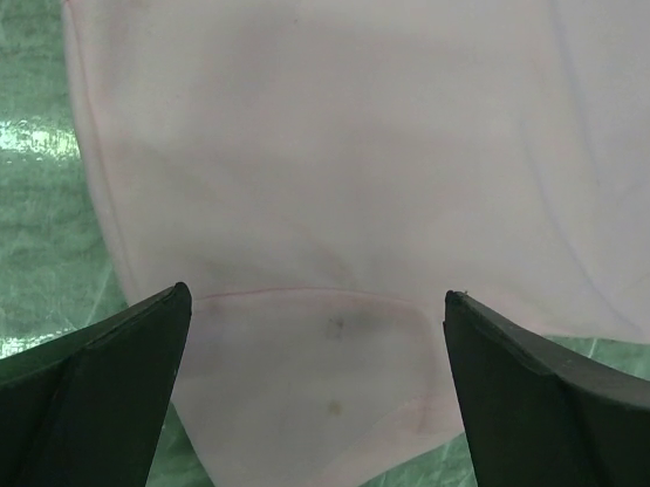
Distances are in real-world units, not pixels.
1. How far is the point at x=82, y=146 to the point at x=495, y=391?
17.4 cm
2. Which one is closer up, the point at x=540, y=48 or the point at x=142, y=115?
the point at x=142, y=115
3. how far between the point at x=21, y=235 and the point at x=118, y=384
10.9 cm
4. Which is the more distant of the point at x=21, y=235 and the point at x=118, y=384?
the point at x=21, y=235
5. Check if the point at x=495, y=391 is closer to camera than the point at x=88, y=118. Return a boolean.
true
